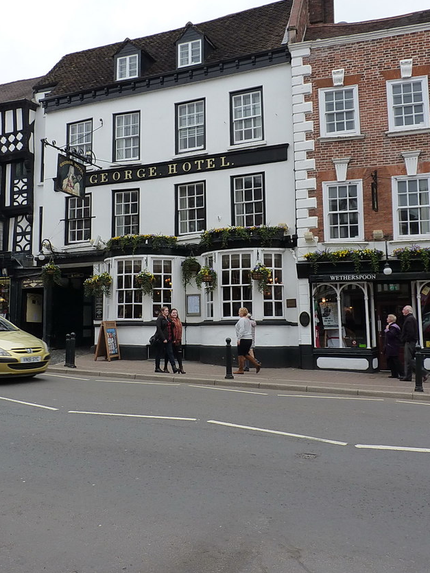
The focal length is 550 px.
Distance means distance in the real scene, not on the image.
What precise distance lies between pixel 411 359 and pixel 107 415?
28.8 ft

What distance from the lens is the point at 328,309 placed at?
668 inches

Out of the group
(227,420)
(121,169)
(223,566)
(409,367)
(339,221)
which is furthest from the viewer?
(121,169)

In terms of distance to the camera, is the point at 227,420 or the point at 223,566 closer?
the point at 223,566

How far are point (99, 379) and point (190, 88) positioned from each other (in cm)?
1112

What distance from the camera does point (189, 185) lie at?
1920 centimetres

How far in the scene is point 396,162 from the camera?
16.4 meters

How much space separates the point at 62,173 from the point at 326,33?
10.7 meters

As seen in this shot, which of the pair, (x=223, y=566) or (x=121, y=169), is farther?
(x=121, y=169)

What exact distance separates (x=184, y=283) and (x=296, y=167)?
17.8ft

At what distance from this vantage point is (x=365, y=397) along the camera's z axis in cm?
1197

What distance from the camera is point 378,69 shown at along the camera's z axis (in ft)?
55.0

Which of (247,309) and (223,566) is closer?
(223,566)

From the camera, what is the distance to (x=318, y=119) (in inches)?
678

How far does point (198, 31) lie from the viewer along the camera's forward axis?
1955 cm

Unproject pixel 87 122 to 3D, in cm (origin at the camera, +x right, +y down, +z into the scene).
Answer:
(-499, -641, 2102)

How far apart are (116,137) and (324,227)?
8.72m

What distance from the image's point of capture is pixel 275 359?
17086 mm

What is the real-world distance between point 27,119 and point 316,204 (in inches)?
518

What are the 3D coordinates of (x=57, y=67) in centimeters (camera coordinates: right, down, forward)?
(-694, -966, 2357)

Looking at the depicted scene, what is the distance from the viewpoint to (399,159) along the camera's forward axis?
53.7 feet

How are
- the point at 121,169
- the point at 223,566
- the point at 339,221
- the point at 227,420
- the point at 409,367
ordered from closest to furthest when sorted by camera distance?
the point at 223,566 < the point at 227,420 < the point at 409,367 < the point at 339,221 < the point at 121,169

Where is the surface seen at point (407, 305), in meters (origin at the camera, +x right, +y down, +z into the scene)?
(5.66, 0.54, 16.42)
